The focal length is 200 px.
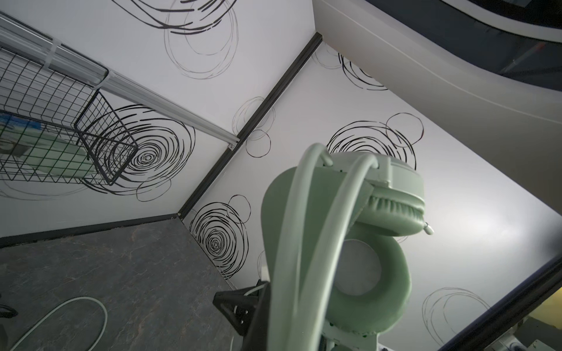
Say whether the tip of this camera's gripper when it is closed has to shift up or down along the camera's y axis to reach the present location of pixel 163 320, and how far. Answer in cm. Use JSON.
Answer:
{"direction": "down", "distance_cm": 30.8}

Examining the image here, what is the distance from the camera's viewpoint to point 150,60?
1.398 feet

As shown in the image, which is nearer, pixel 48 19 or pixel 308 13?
pixel 48 19

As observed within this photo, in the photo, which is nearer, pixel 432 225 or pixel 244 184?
pixel 432 225

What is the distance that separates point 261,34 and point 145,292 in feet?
2.550

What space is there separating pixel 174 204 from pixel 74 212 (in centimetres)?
34.1

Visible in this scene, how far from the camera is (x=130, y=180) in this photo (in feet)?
1.999

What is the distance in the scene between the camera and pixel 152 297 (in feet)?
1.810

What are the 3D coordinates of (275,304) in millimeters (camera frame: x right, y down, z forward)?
(-1, 39, 65)

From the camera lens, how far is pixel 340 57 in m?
0.781

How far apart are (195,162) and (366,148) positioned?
0.664m

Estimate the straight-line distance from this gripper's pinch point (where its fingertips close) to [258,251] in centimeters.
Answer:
77.6

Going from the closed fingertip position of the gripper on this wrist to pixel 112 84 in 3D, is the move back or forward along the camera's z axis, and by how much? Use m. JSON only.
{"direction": "forward", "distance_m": 0.287}

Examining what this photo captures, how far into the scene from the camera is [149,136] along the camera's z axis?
0.558 m

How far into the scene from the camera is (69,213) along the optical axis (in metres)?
0.529

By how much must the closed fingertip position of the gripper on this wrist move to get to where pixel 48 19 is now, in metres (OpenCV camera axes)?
(-0.345, -0.275, 0.201)

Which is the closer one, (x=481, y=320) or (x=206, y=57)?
(x=206, y=57)

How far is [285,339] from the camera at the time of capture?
0.195ft

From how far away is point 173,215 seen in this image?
0.882 meters

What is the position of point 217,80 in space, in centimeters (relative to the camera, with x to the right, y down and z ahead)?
(-18.4, -27.6, 59.2)

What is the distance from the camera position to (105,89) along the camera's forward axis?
0.410m

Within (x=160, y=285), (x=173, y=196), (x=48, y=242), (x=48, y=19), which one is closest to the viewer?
(x=48, y=19)

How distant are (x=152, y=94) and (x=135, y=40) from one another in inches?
3.90

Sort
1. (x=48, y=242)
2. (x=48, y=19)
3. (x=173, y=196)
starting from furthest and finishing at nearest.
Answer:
(x=173, y=196) → (x=48, y=242) → (x=48, y=19)

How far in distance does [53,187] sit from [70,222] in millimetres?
135

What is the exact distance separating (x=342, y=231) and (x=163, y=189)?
2.673 ft

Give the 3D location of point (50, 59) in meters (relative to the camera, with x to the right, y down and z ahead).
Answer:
(-0.347, -0.170, 0.298)
